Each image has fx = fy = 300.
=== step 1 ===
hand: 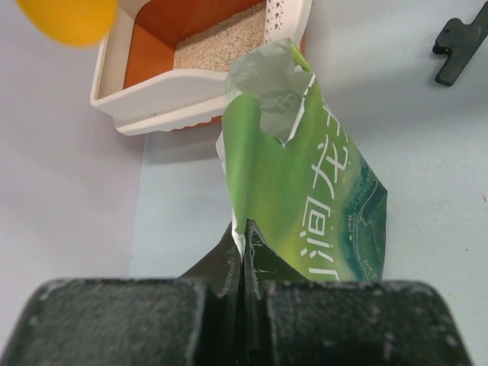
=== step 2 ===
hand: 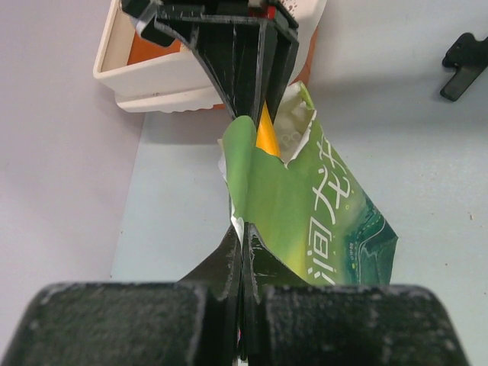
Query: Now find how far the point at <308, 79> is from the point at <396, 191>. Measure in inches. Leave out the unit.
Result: 8.3
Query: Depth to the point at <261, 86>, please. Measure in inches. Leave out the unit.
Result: 8.7
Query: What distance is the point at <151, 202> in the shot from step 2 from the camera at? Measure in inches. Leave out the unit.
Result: 23.7
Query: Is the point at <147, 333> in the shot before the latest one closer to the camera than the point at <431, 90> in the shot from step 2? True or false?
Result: true
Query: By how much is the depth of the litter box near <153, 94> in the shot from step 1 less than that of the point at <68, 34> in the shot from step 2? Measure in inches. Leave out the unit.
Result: 3.3
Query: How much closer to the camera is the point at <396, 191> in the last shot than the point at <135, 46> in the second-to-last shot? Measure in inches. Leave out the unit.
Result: 8.7
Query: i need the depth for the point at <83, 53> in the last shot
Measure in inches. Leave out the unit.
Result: 21.4
